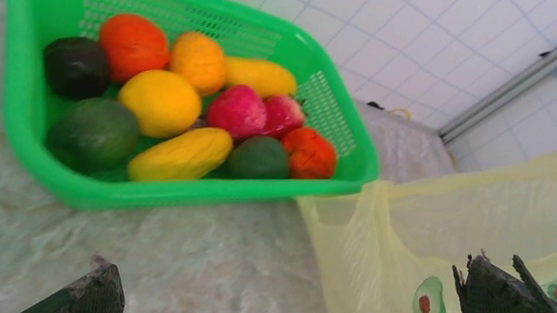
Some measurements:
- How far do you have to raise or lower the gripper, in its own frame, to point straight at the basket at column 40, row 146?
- 3.3 centimetres down
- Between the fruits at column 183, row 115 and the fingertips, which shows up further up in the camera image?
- the fruits at column 183, row 115
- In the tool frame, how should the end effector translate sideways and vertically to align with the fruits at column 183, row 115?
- 11.0 centimetres left, 6.8 centimetres down
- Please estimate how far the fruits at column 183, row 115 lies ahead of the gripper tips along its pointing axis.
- 28.8 centimetres
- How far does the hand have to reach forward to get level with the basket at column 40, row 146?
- 14.5 centimetres
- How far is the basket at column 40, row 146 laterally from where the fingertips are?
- 16.2 centimetres left
